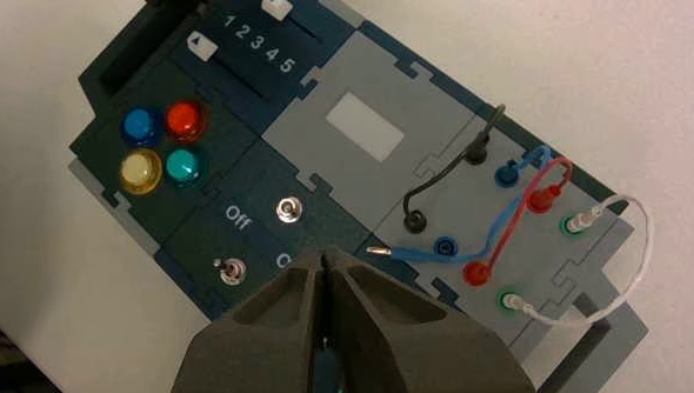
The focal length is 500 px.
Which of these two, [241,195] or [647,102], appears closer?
[241,195]

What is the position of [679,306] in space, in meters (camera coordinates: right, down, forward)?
(0.225, 0.075, 0.367)

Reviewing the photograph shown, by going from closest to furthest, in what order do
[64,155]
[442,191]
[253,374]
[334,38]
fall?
[253,374] → [442,191] → [334,38] → [64,155]

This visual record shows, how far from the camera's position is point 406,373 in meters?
0.07

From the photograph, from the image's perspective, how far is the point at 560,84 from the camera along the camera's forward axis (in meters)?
0.41

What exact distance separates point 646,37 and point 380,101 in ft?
0.77

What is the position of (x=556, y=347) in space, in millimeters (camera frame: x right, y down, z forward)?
(134, 98, 342)

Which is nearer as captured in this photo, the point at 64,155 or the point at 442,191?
the point at 442,191

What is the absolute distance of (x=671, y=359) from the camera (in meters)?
0.36

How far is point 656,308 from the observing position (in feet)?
1.21

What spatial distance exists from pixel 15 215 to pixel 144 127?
0.21 m

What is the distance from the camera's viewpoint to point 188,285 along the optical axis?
0.32 metres

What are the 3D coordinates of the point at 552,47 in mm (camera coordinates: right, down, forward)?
(163, -120, 414)

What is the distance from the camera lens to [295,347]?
0.267ft

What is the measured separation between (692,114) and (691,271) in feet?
0.38

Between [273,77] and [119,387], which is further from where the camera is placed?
[119,387]

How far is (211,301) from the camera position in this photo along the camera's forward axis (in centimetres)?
31.2

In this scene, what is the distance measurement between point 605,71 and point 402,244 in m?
0.23

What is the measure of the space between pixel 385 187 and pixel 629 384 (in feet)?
0.71

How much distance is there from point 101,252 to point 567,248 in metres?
0.36

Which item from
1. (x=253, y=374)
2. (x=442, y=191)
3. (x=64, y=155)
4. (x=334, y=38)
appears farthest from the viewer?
(x=64, y=155)

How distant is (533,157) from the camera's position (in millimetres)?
306

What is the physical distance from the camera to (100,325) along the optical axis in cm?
40.5
